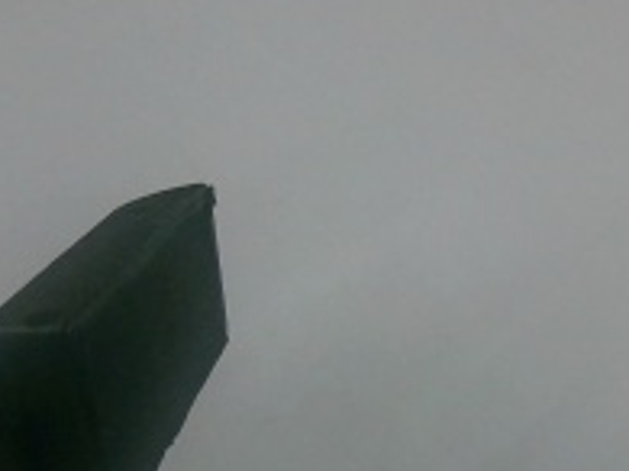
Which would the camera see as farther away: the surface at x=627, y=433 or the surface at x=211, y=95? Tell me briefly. It would be the surface at x=211, y=95.
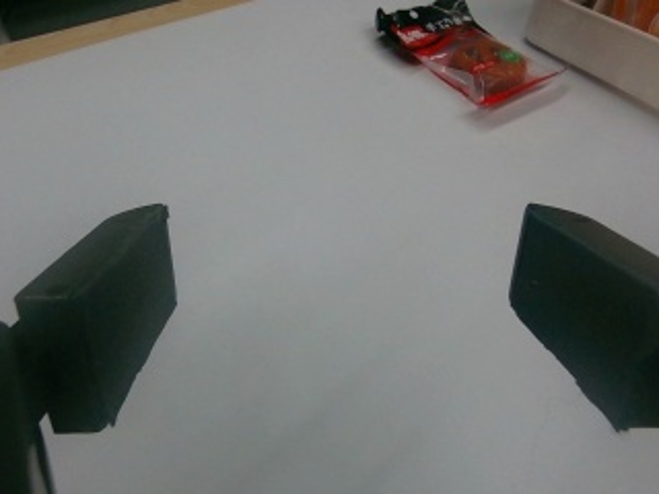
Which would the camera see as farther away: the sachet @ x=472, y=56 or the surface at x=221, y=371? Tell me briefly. It would be the sachet @ x=472, y=56.
